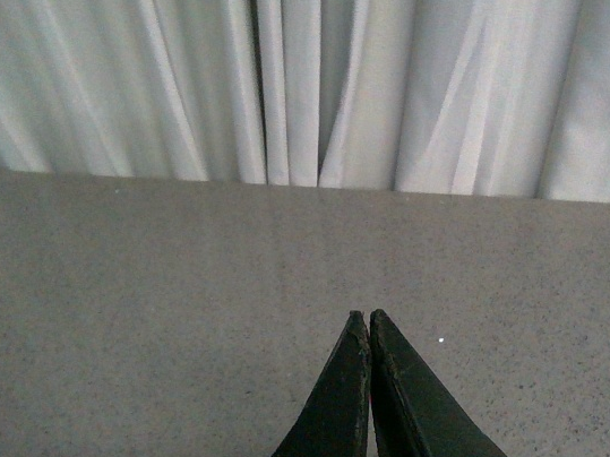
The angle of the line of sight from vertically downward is 55 deg.
